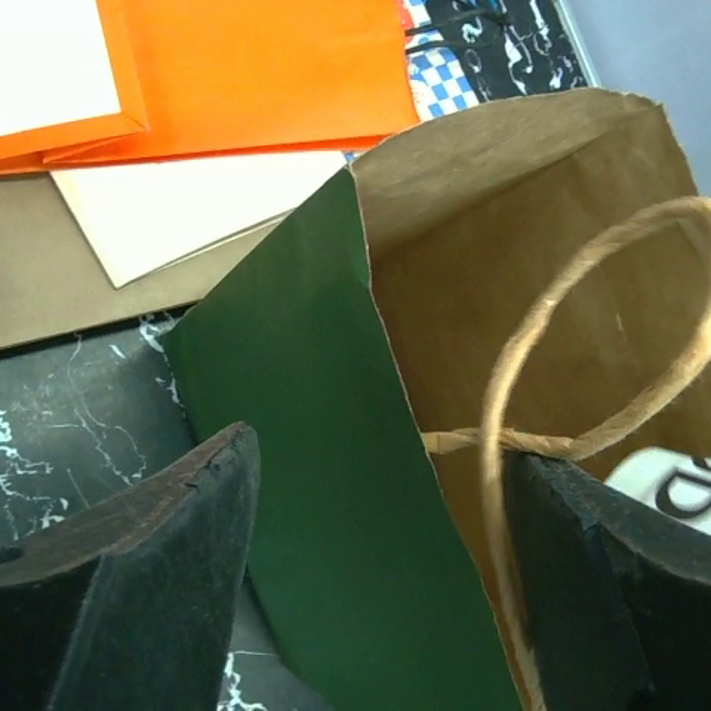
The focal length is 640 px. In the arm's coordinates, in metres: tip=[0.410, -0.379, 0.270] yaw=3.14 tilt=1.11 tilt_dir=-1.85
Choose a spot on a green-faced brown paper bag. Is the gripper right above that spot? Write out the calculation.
Green-faced brown paper bag: pixel (336, 347)
Spot straight below the gripper: (198, 452)
Offset right in the picture ≈ -0.001 m
Offset up in the picture ≈ 0.025 m
Picture right, in the arm's axes = (cos(yaw), sin(yaw)) = (cos(3.14), sin(3.14)) = (-1.000, 0.002)
Picture up, in the arm's axes = (-sin(yaw), cos(yaw)) = (-0.002, -1.000)
Move = offset right · picture right + offset up · picture up = -0.001 · (-1.000, 0.002) + 0.025 · (-0.002, -1.000) = (0.001, -0.025) m
Goal = tip + move = (0.410, -0.379) + (0.001, -0.025) = (0.411, -0.404) m
Length of the move = √(0.001² + (-0.025)²) = 0.025 m
Lined up (within 0.02 m)? 0.025 ≥ 0.02, so no
